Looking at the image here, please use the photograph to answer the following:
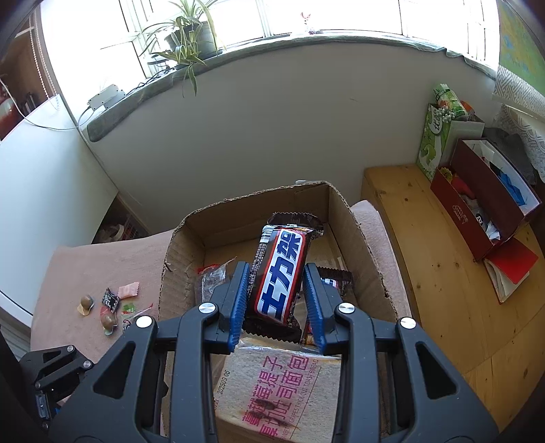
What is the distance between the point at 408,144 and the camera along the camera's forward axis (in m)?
0.58

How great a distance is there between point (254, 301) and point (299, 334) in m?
0.03

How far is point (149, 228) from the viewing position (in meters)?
0.88

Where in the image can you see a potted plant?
(191, 37)

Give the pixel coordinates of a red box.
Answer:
[477,211]

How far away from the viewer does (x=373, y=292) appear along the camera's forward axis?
141 mm

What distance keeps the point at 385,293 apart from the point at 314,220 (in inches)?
2.86

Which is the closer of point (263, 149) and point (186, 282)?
point (186, 282)

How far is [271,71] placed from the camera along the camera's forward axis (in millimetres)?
431

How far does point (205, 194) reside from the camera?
2.395 feet

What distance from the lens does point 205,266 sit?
0.23 metres

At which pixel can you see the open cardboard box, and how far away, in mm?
(344, 218), 183 mm

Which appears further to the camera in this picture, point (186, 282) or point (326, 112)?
point (326, 112)

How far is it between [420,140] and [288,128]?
46.0 cm

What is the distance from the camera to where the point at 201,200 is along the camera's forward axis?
0.75 metres

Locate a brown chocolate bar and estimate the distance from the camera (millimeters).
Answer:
(279, 269), 109 millimeters

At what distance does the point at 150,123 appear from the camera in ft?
1.66

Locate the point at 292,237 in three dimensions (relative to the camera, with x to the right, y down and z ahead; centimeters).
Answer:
(1.1, 1.3, 12.0)

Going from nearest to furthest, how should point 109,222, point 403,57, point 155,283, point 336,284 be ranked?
point 336,284, point 155,283, point 403,57, point 109,222

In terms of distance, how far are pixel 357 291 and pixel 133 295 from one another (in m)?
0.28

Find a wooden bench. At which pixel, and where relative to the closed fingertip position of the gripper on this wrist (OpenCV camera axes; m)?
(439,272), offset (0.403, 0.104, 0.251)

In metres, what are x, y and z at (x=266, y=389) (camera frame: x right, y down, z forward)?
(-0.005, 0.120, 0.108)
